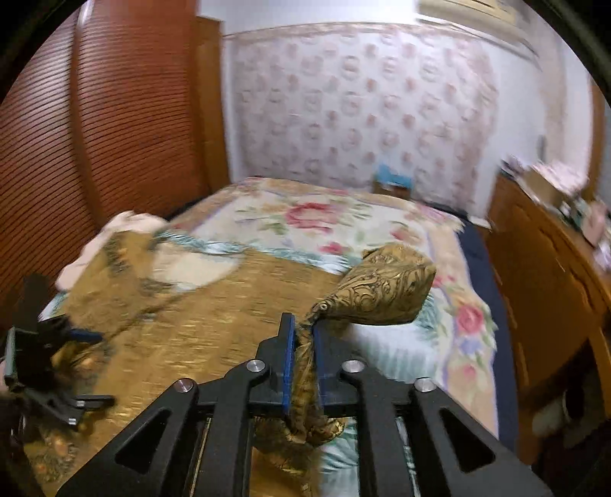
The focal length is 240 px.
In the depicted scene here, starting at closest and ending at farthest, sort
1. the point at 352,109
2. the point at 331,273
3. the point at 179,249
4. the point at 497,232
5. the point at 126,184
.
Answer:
the point at 331,273, the point at 179,249, the point at 126,184, the point at 497,232, the point at 352,109

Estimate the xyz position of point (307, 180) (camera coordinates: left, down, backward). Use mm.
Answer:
(-13, -718, -2047)

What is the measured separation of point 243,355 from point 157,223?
1.194 feet

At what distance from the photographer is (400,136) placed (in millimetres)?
1561

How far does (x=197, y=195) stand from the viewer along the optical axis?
1260 millimetres

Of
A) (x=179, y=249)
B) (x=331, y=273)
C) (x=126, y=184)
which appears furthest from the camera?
(x=126, y=184)

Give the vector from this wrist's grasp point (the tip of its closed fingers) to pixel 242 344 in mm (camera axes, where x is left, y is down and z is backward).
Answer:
(73, 58, -120)

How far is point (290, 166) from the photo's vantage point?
2.03m

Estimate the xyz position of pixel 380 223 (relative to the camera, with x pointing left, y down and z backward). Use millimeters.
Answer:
(-341, -172, -1053)

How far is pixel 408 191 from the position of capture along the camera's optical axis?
5.220ft

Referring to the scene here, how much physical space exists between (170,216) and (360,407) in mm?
1300

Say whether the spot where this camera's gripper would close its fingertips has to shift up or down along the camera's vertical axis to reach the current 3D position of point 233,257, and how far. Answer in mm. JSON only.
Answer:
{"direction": "up", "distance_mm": 42}

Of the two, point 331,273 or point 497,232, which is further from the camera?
point 497,232

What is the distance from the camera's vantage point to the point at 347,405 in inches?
2.59

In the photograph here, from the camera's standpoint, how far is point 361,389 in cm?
6.9

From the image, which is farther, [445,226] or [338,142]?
[338,142]

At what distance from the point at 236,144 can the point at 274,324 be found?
2264 mm

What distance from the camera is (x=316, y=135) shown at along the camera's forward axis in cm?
179.0

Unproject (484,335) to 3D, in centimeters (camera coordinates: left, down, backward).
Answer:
(-52.4, 22.1, -52.4)

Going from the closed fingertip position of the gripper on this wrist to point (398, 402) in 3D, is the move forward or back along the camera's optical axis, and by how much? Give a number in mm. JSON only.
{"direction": "back", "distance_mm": 64}

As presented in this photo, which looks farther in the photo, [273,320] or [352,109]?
[352,109]

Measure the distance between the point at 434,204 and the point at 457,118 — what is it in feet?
2.47

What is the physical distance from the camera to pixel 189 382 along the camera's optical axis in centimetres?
6.8

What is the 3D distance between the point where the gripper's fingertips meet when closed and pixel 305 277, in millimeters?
206

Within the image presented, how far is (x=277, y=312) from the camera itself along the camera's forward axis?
0.29 metres

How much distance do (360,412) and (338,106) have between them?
78.86 inches

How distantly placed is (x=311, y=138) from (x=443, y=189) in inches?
46.33
